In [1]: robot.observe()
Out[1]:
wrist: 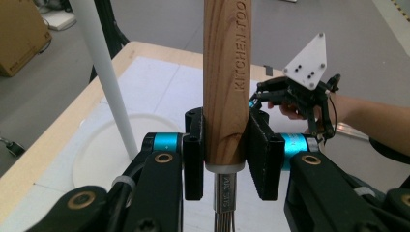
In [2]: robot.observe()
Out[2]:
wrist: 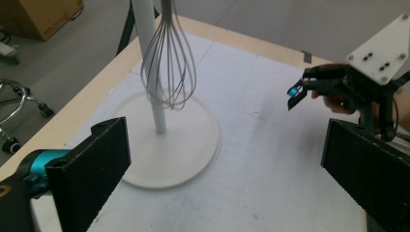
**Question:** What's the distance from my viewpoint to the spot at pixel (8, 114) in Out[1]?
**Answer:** 117 cm

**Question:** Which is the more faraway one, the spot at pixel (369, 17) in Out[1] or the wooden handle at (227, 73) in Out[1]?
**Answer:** the spot at pixel (369, 17) in Out[1]

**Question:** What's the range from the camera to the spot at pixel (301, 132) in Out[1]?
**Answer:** 47 cm

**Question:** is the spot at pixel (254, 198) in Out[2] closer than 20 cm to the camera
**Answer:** no

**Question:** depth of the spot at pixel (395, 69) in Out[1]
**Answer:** 179 cm

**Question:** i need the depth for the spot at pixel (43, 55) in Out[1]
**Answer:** 153 cm

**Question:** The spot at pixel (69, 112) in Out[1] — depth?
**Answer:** 48 cm

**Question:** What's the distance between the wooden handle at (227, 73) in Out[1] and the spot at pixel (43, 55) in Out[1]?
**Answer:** 192 cm

